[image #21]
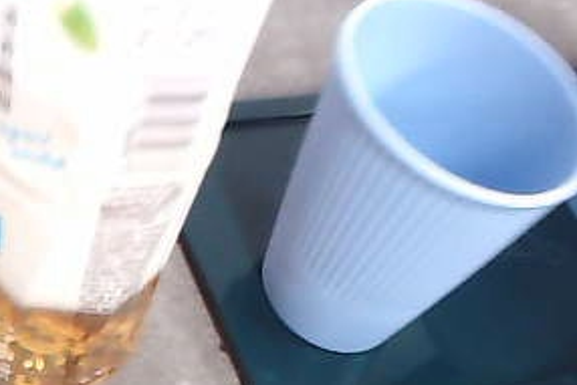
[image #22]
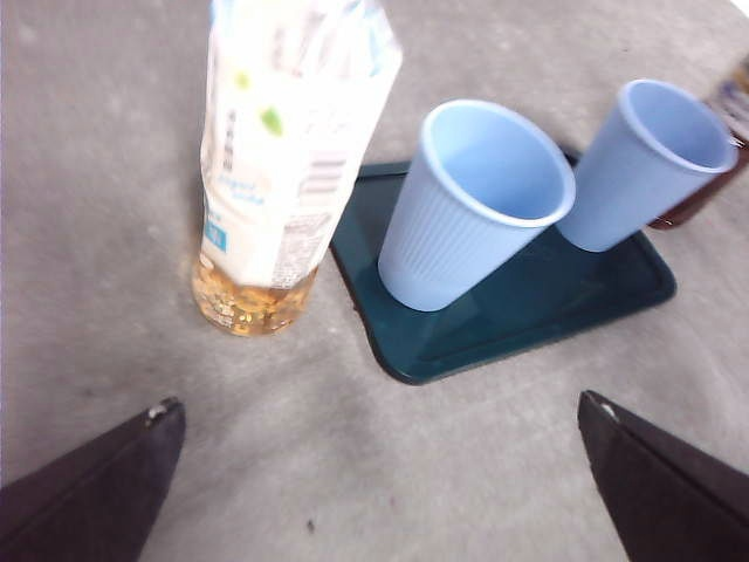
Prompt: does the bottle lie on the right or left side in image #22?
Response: left

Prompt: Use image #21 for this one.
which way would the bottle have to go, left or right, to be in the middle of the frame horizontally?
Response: right

